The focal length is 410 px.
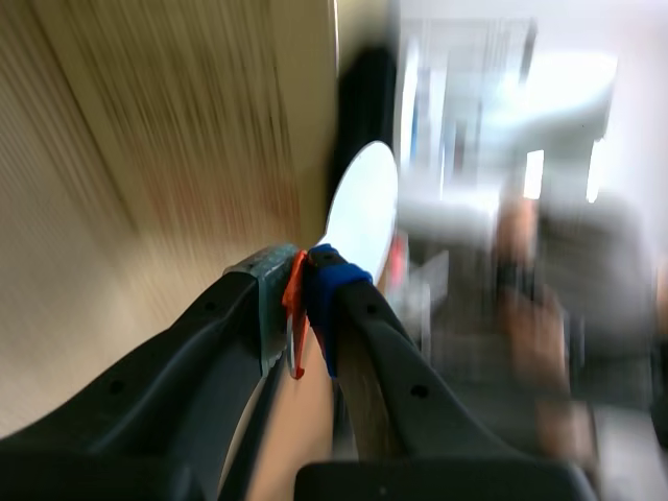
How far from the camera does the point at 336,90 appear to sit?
123mm

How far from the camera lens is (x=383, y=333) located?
0.076 metres

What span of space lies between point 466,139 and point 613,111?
785 millimetres

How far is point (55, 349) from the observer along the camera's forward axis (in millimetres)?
157

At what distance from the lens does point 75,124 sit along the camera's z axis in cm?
15.5

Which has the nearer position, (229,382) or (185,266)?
(229,382)

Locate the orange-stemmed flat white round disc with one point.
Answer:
[364, 209]

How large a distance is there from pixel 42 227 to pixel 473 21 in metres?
2.585

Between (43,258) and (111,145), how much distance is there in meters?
0.050

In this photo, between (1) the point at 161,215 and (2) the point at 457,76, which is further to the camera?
(2) the point at 457,76

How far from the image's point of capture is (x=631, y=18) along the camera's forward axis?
6.635 feet

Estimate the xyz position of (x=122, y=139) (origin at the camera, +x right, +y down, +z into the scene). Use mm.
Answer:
(-85, -43, 158)

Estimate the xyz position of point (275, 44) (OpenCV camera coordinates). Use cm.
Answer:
(-1.9, -6.0, 11.9)

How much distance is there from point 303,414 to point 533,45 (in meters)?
2.441

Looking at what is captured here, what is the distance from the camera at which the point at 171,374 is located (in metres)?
0.066

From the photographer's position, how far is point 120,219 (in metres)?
0.184

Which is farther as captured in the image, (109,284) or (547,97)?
(547,97)

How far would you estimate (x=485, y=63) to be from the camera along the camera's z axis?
2.327 m
